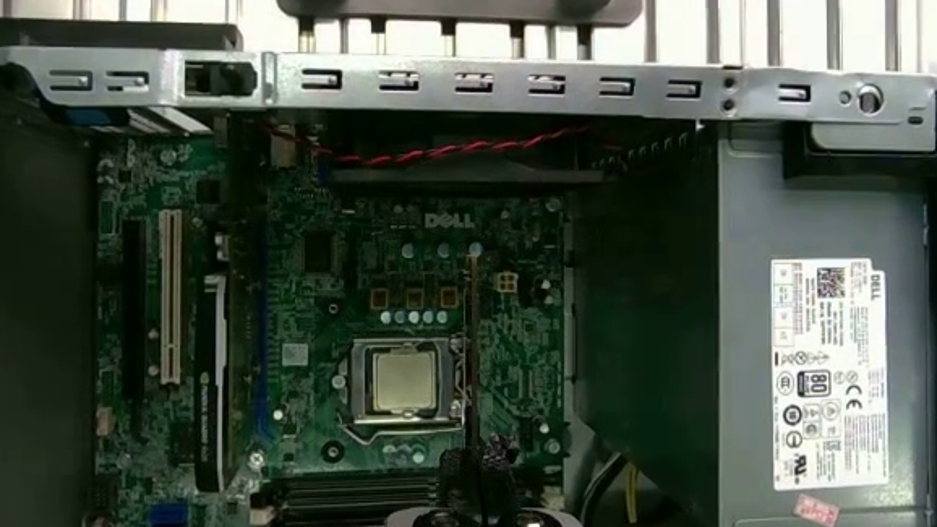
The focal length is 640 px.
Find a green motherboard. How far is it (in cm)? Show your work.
Location: (290, 325)
Edge pixels: (98, 364), (561, 364)
Span in the image = 561 − 98 = 463 px
Real span ≈ 24.2 cm
Distance from the camera = focal length × real span ÷ span in the image = 640 × 24.2 ÷ 463 = 33.5 cm
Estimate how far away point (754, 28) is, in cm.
38.2
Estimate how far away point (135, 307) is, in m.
0.323
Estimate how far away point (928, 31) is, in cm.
39.5
